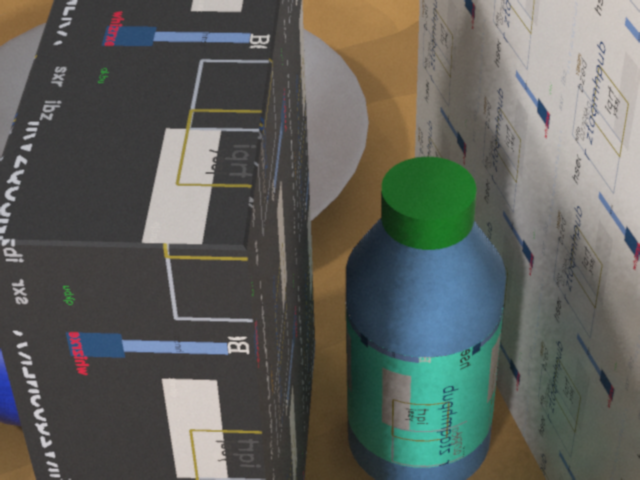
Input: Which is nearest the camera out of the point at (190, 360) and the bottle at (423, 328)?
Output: The point at (190, 360).
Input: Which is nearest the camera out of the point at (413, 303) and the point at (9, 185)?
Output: The point at (9, 185).
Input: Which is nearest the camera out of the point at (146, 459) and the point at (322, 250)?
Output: The point at (146, 459).
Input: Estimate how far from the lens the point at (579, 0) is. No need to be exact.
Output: 0.39m.
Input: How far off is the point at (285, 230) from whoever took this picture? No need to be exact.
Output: 0.41m.
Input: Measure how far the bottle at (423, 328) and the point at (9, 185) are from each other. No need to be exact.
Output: 0.17m.
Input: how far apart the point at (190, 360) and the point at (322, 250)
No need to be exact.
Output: 0.28m.
